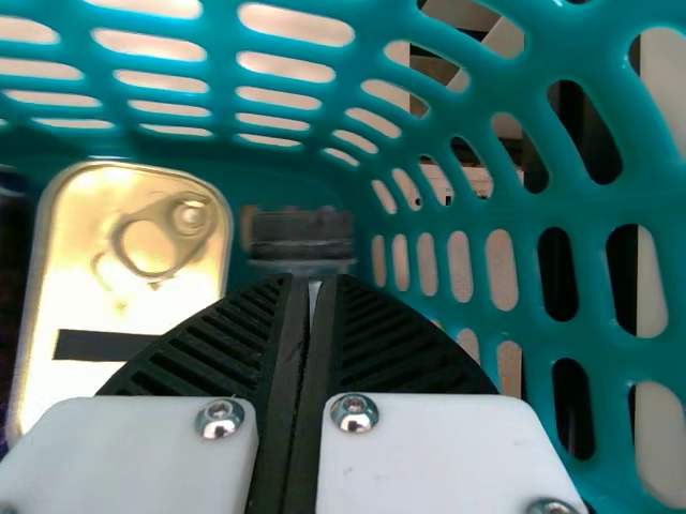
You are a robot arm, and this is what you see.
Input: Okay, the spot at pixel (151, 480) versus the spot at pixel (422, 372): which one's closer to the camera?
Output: spot at pixel (151, 480)
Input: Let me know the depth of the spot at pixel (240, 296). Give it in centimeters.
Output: 11.3
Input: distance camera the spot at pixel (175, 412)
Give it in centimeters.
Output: 7.0
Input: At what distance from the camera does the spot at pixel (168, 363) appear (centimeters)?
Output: 8.7
